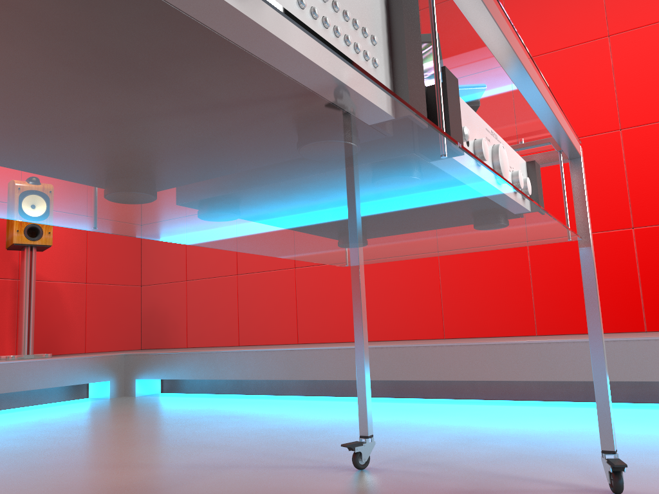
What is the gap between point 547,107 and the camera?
882 millimetres

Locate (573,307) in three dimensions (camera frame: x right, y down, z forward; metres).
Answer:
(1.23, 0.31, 2.88)

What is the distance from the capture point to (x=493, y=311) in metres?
3.08

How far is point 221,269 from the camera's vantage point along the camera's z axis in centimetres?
413

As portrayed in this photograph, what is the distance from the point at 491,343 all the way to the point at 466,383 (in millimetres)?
325

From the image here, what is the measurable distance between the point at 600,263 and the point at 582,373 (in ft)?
3.04

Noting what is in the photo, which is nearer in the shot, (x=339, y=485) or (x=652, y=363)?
(x=339, y=485)

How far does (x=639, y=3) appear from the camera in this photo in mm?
2859

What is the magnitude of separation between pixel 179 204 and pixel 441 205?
0.32 metres

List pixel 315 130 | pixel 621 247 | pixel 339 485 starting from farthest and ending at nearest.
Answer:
pixel 621 247 → pixel 339 485 → pixel 315 130

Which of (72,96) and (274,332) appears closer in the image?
(72,96)

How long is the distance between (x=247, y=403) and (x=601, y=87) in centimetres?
238

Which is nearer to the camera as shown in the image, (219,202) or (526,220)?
(219,202)

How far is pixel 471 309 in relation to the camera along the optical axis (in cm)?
315

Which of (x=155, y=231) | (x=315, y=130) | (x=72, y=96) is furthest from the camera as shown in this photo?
(x=155, y=231)

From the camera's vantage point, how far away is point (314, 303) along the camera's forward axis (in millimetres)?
3689

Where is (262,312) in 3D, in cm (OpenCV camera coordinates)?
(-46, 45, 390)

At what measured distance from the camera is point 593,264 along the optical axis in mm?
1128

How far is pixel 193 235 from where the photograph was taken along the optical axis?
0.85m

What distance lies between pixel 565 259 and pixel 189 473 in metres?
2.24

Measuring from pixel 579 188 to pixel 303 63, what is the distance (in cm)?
98

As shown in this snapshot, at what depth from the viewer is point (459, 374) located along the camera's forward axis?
234cm

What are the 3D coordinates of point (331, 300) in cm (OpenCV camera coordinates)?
(1, 34, 362)
